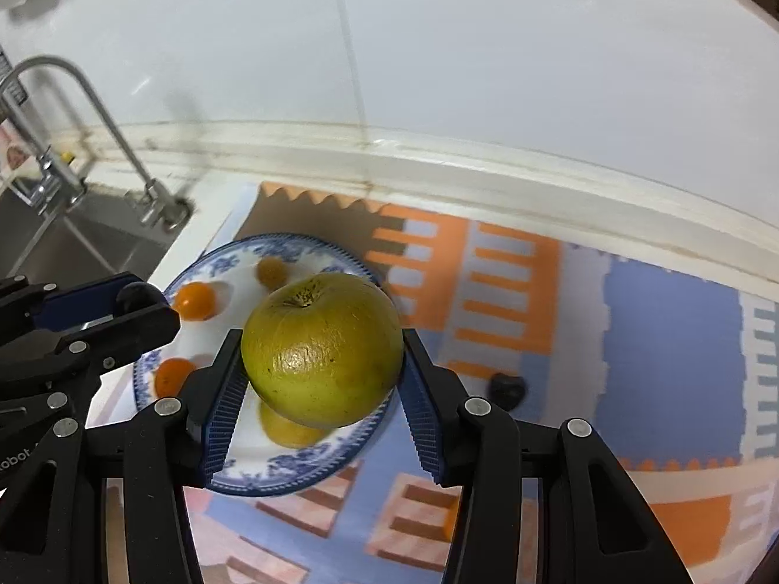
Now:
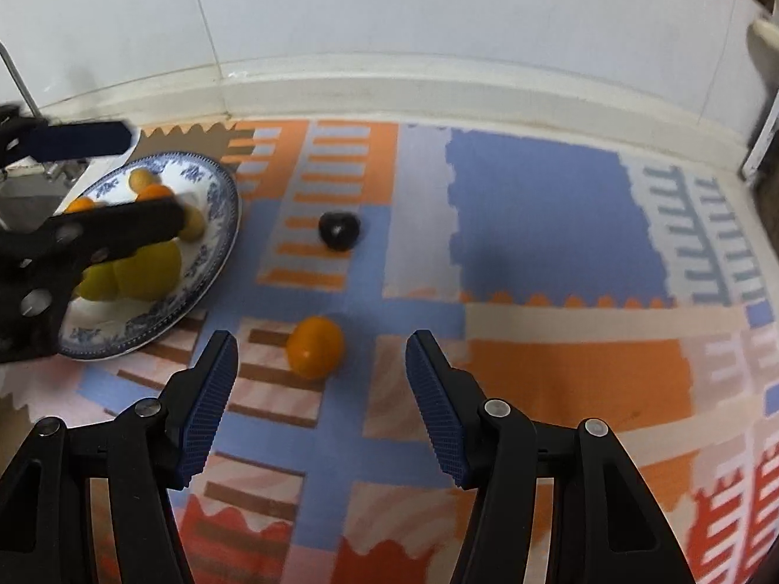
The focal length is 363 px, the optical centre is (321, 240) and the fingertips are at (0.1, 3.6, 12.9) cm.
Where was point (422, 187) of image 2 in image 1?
[579, 333]
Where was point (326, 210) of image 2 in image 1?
[489, 357]
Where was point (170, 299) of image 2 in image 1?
[322, 447]
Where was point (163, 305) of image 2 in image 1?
[314, 452]
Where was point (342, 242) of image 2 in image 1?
[509, 404]
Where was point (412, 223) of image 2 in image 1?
[568, 380]
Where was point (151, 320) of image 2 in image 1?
[301, 467]
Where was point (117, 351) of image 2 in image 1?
[261, 493]
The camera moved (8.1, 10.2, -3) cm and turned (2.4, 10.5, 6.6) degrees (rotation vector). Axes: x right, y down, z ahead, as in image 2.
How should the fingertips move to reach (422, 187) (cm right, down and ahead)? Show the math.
Same point in image 1: (579, 333)
Lens distortion: too large to triangulate
Depth ≈ 27.6 cm
Right of the camera ≈ 7.9 cm
Down from the camera ≈ -4.2 cm
From the fingertips = (right, down, depth) - fingertips = (7.9, -4.2, 27.6) - (0.1, 3.6, 12.9) = (7.8, -7.8, 14.7) cm
Between the fingers? no
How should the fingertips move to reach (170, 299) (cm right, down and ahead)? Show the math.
Same point in image 1: (322, 447)
Lens distortion: too large to triangulate
Depth ≈ 22.7 cm
Right of the camera ≈ -10.2 cm
Down from the camera ≈ 4.0 cm
From the fingertips = (right, down, depth) - fingertips = (-10.2, 4.0, 22.7) - (0.1, 3.6, 12.9) = (-10.3, 0.4, 9.8) cm
Between the fingers? no
